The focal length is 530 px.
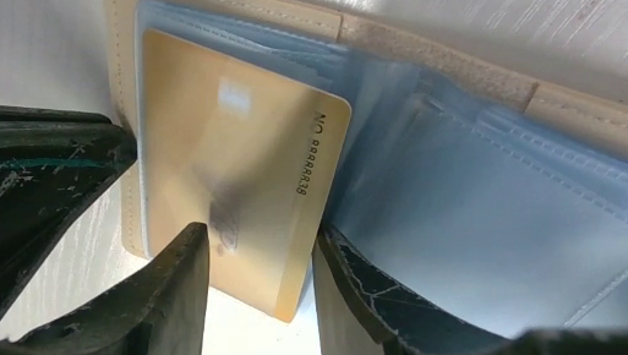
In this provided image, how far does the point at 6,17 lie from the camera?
148 mm

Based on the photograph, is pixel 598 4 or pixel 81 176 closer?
pixel 598 4

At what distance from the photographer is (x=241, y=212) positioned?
0.148 m

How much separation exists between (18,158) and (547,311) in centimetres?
13.1

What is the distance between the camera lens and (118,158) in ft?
0.476

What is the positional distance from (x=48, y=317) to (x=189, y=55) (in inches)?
6.58

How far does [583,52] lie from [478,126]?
0.080ft

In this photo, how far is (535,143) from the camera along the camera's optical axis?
0.379ft

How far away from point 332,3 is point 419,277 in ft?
0.239

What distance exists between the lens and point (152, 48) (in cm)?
12.7

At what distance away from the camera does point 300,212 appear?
142 mm

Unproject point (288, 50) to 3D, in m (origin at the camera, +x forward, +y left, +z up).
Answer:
(0.122, 0.006, 0.029)

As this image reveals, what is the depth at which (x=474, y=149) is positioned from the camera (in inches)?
4.74

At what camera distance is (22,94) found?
162 millimetres

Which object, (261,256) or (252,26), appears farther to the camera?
(261,256)

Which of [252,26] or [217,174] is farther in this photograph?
[217,174]

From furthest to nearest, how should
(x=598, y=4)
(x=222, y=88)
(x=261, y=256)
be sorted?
(x=261, y=256) > (x=222, y=88) > (x=598, y=4)

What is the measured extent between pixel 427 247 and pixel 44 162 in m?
0.098

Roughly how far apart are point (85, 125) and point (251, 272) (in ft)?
0.215

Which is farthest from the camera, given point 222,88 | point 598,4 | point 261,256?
point 261,256

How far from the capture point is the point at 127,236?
0.593 ft

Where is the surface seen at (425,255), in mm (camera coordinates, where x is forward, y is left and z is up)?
(138, -28, -20)

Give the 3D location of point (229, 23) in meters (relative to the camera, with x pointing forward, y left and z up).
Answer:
(0.123, 0.020, 0.036)
